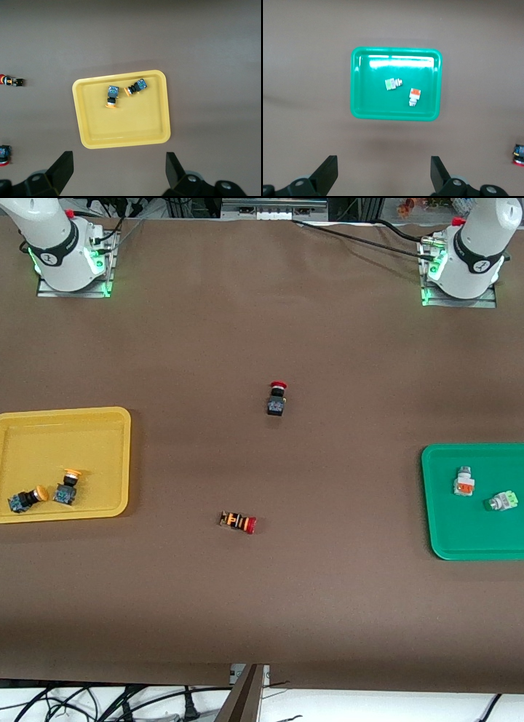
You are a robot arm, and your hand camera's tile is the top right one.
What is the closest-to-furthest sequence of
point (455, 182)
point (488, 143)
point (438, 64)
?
point (455, 182), point (438, 64), point (488, 143)

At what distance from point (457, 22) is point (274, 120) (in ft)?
2.648

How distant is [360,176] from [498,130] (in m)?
0.581

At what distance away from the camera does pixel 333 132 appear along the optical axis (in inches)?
24.75

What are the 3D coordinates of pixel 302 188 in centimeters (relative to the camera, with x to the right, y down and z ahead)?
(-5.7, 5.6, 9.8)

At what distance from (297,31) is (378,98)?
402 mm

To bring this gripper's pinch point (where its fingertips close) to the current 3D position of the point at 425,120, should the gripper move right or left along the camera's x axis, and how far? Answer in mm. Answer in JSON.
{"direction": "right", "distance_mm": 126}

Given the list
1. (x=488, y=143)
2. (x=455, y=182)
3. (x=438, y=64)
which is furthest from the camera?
(x=488, y=143)

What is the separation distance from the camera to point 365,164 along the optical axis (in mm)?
636

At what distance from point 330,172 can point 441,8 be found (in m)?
0.637

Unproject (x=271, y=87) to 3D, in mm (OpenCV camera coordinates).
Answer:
(-486, -50, 619)

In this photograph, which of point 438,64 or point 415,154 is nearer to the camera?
point 438,64

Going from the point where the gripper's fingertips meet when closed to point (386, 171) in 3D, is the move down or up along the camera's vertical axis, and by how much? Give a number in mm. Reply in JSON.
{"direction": "down", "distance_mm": 226}

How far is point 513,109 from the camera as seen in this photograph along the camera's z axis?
0.601m

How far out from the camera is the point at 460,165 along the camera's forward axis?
62.6cm

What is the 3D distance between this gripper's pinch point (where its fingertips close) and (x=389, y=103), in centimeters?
45.0

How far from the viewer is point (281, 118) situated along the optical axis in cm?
62.9

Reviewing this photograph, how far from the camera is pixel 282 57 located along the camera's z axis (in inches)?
23.94

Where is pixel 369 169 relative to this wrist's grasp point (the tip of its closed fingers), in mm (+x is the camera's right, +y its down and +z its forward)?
(-91, 219, 473)

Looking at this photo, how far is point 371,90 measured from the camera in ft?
1.998

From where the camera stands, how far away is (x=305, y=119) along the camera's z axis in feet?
2.056

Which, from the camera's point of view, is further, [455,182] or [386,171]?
[386,171]

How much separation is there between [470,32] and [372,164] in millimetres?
634

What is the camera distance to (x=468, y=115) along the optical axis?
0.608m

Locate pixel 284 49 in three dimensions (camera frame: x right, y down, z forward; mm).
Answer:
(-427, -192, 605)

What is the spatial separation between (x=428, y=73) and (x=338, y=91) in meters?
0.355

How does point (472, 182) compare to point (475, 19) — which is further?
point (472, 182)
